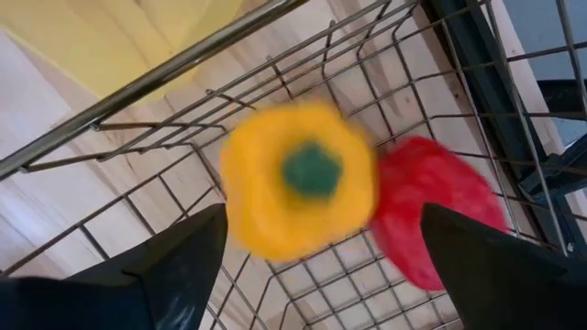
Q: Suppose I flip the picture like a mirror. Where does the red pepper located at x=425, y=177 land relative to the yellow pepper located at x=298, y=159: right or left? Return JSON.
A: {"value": "left"}
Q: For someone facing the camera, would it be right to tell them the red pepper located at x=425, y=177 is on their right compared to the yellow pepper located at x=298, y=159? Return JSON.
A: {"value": "no"}
